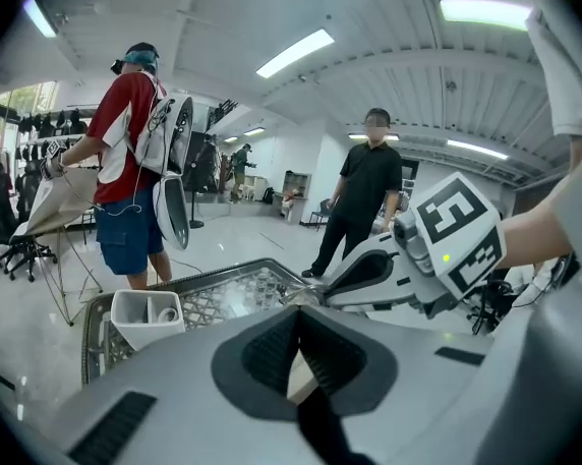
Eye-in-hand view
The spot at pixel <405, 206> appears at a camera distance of 246 centimetres.
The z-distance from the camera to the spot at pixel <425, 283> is 10 centimetres.
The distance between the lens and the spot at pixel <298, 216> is 373 centimetres.
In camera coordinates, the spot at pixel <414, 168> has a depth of 357 centimetres.
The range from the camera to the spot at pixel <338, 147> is 354 centimetres.
